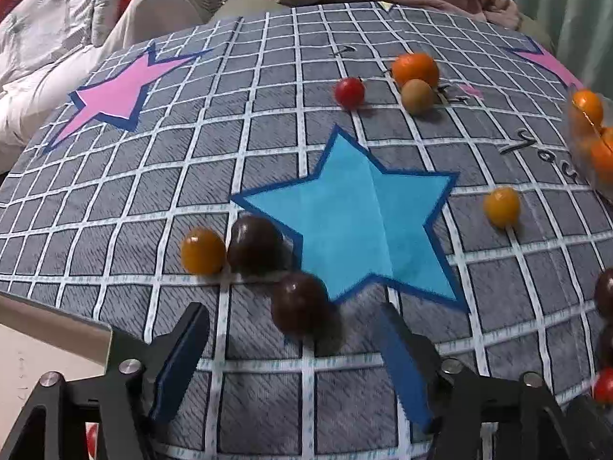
> The dark purple fruit seen at <301, 304> stays where it is. Does the tangerine need to move up or down in the image to get there?
down
> Check this for me: is the yellow tomato seen at <203, 250> narrower than 0.04 meters?
yes
> If the robot picked up the yellow tomato seen at <203, 250>, would it need to carry it left or right to reach the tangerine?
right
> The yellow tomato seen at <203, 250> doesn't move. Which way, right or left, does the red tomato seen at <349, 91> need to travel in the image to reach it?
left
> From the camera's point of view, does the red tomato seen at <349, 91> need to move closer or farther to get to the dark purple fruit seen at <301, 304>?
closer
